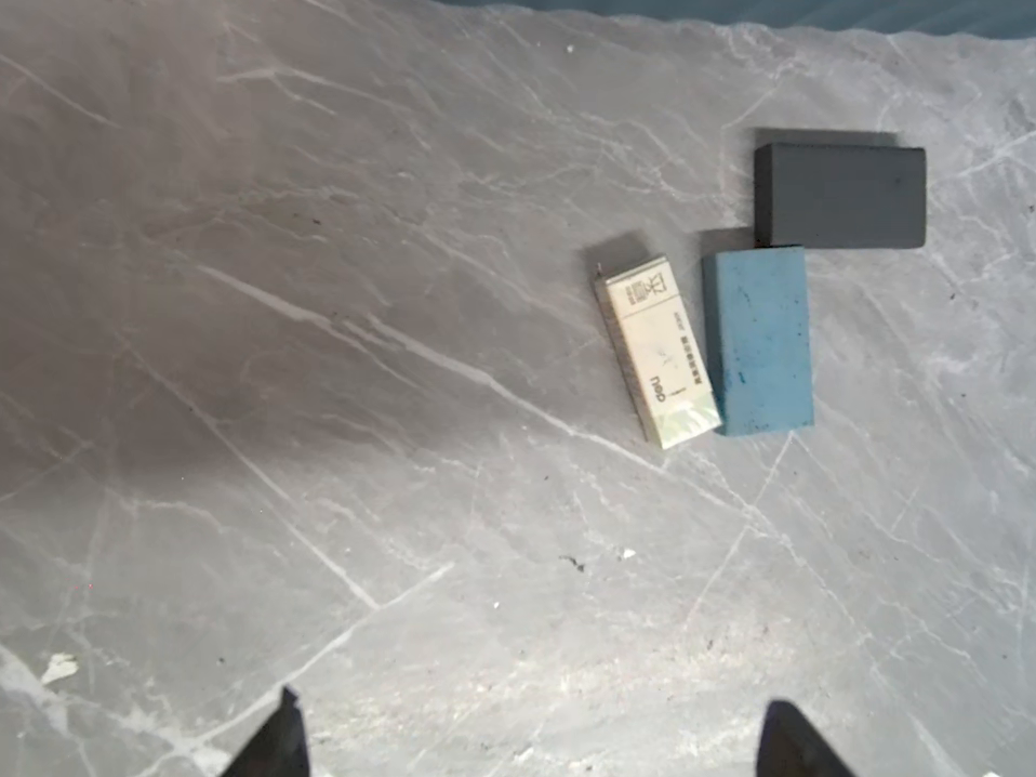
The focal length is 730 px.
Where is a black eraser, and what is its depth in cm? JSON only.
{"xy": [839, 197], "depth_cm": 18.8}
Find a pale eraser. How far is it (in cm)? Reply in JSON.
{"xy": [638, 297], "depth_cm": 17.6}
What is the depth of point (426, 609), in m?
0.180
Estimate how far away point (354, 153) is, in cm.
17.6
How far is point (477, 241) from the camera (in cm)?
18.1
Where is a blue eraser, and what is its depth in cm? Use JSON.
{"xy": [760, 364], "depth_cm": 18.4}
